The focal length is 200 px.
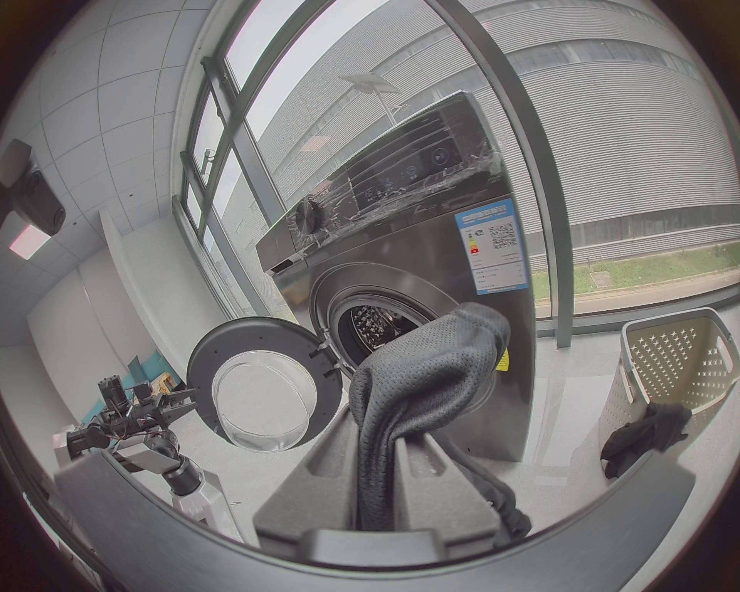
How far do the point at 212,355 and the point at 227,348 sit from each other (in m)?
0.051

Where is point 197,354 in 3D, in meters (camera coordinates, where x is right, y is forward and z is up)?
(-0.449, 0.411, -0.152)

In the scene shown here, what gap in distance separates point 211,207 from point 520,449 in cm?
344.1

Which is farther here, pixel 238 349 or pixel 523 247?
pixel 238 349

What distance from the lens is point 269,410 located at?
0.495 m

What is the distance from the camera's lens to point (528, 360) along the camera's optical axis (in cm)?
25.2

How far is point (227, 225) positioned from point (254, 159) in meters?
1.348

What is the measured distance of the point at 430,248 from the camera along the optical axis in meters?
0.256

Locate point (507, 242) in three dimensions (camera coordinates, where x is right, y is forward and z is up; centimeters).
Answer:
(15.7, 19.9, 6.1)

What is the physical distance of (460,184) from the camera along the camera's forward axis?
19.2cm

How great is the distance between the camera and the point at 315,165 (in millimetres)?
1044

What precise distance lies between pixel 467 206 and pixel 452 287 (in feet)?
0.366

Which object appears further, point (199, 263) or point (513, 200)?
point (199, 263)

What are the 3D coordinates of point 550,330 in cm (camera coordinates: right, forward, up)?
(82.6, 71.8, -16.2)

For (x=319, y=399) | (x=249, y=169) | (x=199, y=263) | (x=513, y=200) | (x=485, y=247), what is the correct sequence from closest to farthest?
(x=513, y=200) → (x=485, y=247) → (x=319, y=399) → (x=249, y=169) → (x=199, y=263)

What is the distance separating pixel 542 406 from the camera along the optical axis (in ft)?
1.686

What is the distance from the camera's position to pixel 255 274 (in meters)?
2.301

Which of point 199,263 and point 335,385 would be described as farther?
point 199,263

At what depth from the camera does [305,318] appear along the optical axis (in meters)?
0.564

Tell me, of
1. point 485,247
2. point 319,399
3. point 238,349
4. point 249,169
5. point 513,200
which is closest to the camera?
point 513,200

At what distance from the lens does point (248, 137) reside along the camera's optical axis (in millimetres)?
1142

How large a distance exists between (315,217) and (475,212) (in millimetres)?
248

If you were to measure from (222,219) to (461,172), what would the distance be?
2920mm
